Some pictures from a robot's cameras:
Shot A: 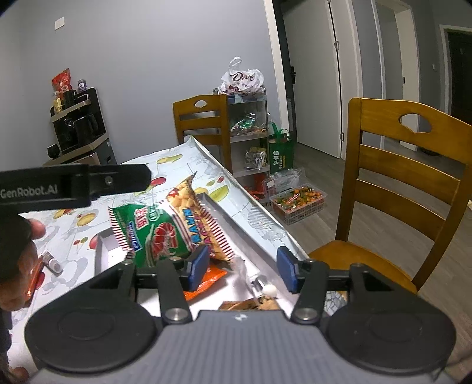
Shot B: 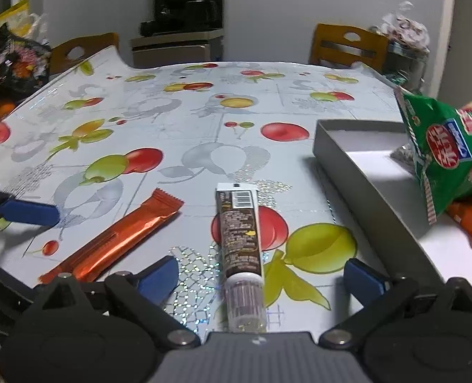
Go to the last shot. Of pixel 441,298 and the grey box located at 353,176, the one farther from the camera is the grey box located at 353,176.
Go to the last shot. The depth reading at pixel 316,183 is 23.2 cm.
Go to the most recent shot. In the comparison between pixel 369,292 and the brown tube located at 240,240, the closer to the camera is pixel 369,292.
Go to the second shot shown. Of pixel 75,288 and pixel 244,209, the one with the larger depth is pixel 244,209.
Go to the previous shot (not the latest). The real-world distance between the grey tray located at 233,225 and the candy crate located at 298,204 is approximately 129.4 cm.
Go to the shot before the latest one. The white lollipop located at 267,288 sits 21.0 cm from the camera.
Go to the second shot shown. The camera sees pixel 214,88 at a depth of 48.3 cm.
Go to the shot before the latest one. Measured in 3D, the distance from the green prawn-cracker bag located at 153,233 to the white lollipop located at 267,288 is 12.7 cm.
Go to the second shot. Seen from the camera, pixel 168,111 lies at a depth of 39.1 cm.
